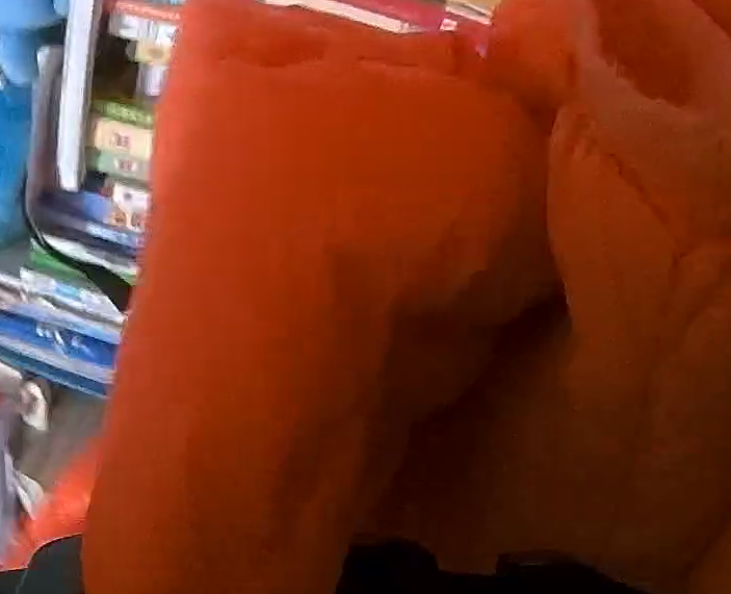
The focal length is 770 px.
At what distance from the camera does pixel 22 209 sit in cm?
50.0

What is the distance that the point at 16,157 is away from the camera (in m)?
0.470

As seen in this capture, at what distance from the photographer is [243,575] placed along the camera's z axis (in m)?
0.076

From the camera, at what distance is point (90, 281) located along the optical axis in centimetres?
51.2

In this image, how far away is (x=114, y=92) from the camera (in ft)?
1.477

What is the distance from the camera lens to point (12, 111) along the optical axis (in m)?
0.456

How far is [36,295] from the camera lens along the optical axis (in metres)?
0.509

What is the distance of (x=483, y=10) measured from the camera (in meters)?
0.362

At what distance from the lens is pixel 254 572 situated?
76 mm
